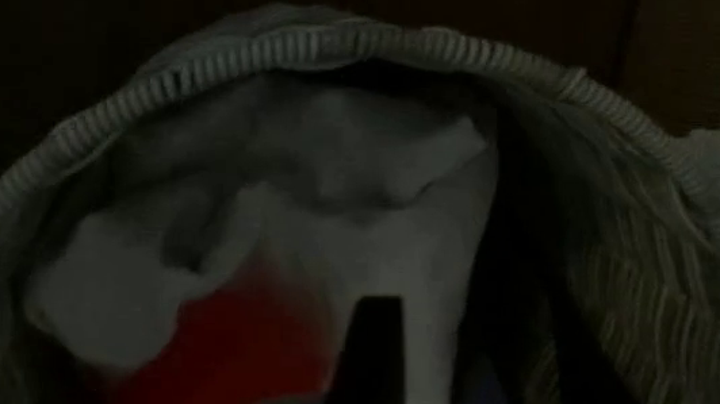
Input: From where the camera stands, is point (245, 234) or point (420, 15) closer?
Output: Point (245, 234).
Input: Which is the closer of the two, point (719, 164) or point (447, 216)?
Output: Point (447, 216).
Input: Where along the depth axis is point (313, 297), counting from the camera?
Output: 16.1 inches.
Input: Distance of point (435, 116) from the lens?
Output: 14.7 inches.
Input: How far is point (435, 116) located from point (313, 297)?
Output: 3.6 inches.
